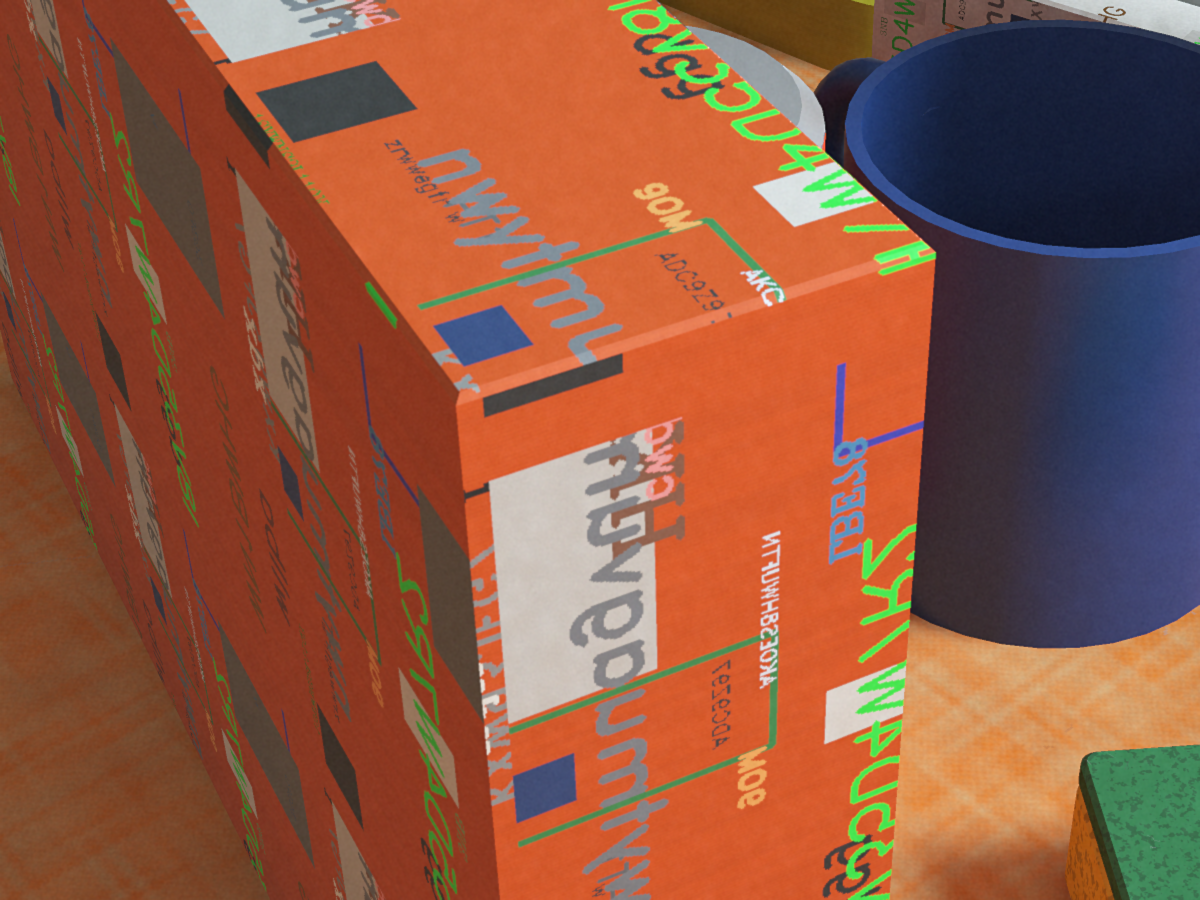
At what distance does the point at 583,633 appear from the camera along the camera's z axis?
0.238 meters

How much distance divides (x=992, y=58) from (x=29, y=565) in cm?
22.8

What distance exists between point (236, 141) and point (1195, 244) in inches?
8.13

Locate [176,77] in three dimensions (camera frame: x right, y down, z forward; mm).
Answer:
(-51, -45, 279)

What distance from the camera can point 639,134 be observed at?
24.8cm

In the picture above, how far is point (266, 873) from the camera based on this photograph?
41.3 centimetres

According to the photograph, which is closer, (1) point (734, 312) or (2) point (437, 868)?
(1) point (734, 312)

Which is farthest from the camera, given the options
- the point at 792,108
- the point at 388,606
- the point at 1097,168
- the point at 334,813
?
the point at 1097,168

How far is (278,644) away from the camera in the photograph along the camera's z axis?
33.3 centimetres

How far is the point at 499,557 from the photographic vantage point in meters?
0.226

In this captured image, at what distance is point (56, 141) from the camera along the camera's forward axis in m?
0.377

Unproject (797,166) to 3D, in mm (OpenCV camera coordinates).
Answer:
(21, -30, 242)

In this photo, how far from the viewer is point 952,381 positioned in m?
0.432

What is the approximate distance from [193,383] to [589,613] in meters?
0.113

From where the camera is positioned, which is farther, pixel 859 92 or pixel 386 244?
pixel 859 92

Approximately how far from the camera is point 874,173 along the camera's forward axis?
428mm

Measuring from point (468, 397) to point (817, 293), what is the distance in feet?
0.122
